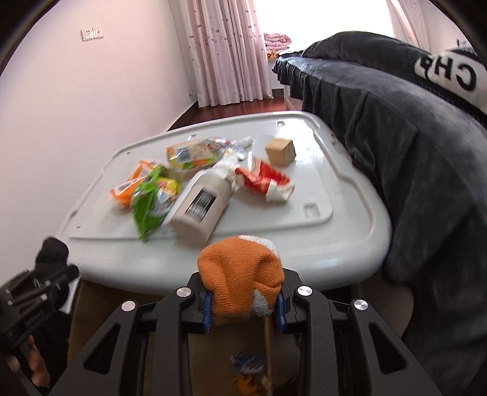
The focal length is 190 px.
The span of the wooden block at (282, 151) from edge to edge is 4.6 centimeters.
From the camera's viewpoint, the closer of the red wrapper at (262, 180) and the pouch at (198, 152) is the red wrapper.
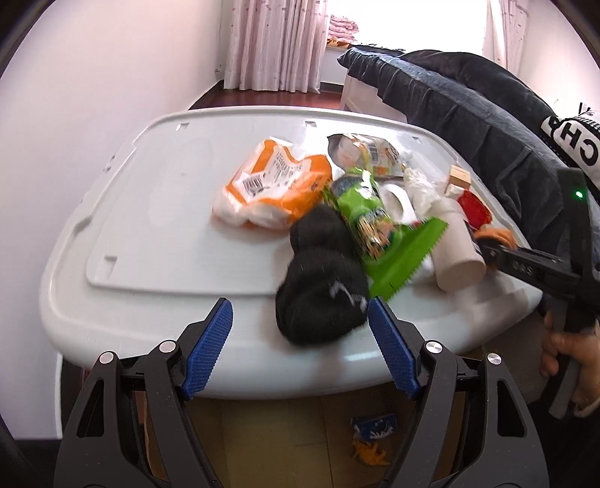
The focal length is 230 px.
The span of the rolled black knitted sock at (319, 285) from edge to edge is 4.8 centimeters.
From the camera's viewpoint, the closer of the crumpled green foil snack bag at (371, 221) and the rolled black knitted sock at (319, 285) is the rolled black knitted sock.
